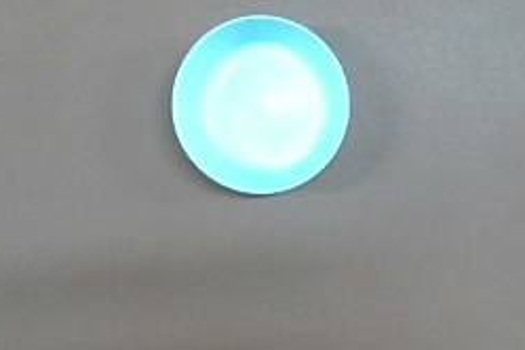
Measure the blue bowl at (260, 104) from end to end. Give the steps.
Actual size ≈ 12.4 cm
Edge pixels: (260, 15), (260, 195)
Size in the image = 195 - 15 = 180 px
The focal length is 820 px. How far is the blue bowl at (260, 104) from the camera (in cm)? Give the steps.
Depth = focal length · actual size / size in the image = 820 · 12.4 / 180 = 56.5 cm
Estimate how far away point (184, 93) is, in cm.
56.8
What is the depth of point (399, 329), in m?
0.607
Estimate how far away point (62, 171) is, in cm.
59.8
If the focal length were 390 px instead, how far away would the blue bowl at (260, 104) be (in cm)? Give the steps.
Depth = focal length · actual size / size in the image = 390 · 12.4 / 180 = 26.9 cm
